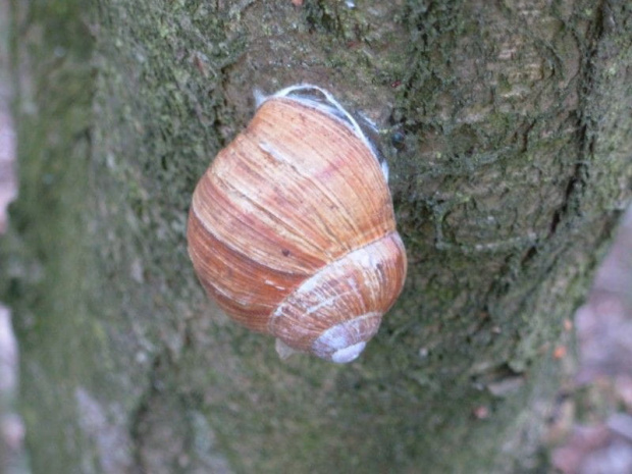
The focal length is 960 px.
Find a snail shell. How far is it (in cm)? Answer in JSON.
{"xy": [300, 228], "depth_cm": 14.0}
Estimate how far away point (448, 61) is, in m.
0.14
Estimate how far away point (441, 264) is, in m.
0.17
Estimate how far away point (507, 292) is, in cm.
17.5
